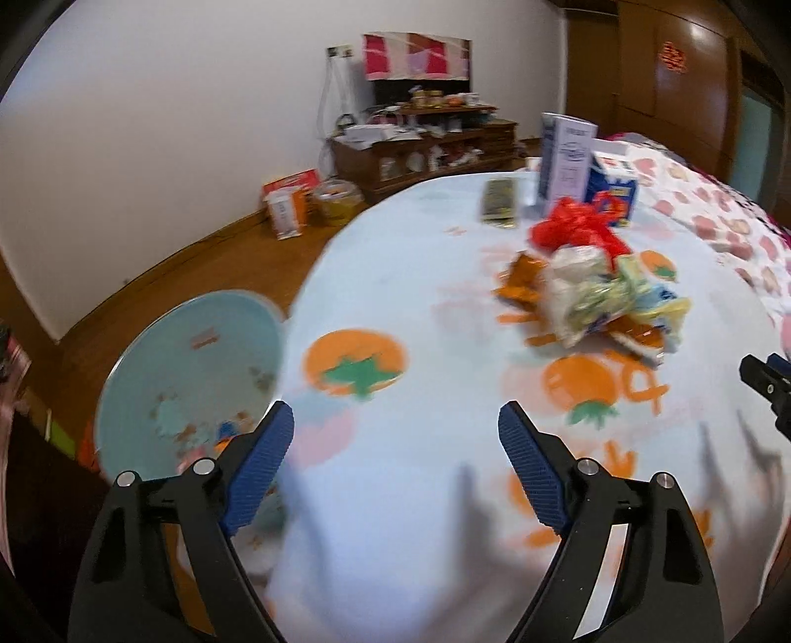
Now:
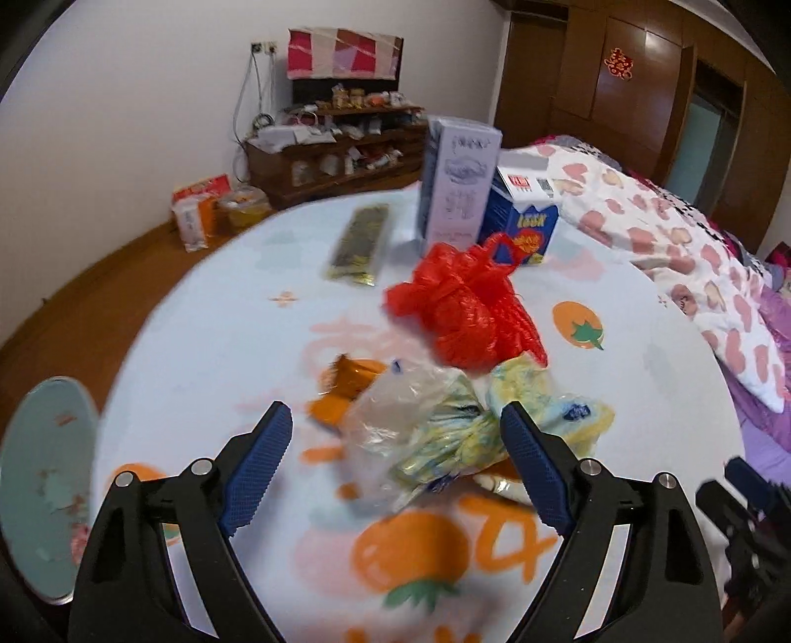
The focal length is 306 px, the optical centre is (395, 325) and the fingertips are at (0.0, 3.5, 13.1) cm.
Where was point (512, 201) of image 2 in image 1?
[605, 174]
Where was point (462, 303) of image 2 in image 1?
[587, 232]
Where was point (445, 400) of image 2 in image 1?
[596, 265]
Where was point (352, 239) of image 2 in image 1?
[494, 197]
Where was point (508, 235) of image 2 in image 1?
[607, 194]
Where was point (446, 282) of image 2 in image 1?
[574, 219]
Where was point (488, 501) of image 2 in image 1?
[621, 355]
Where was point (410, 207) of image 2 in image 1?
[528, 182]
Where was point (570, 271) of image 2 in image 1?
[649, 233]
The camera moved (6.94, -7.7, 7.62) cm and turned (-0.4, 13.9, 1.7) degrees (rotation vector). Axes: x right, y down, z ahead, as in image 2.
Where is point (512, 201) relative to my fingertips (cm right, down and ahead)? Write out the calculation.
Match in image 1: (605, 174)
Lens distortion: too large to triangulate
Depth by eye ≈ 23.4 cm
Right of the camera ≈ 10.1 cm
Down from the camera ≈ -10.7 cm
Offset = (right, down, depth) − fingertips = (10.1, -10.7, 23.4) − (0.0, 3.5, 13.1) = (10.1, -14.2, 10.3) cm
Between the fingers? no
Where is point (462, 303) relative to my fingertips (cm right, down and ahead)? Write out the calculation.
Match in image 1: (587, 232)
Lens distortion: too large to triangulate
Depth by eye ≈ 18.8 cm
Right of the camera = (x − centre x) × depth ÷ focal length = (462 − 395) × 18.8 ÷ 306 = 4.1 cm
Down from the camera = (y − centre y) × depth ÷ focal length = (303 − 325) × 18.8 ÷ 306 = -1.4 cm
Offset = (right, down, depth) − fingertips = (4.1, -1.4, 18.8) − (0.0, 3.5, 13.1) = (4.1, -4.9, 5.7) cm
Between the fingers? no
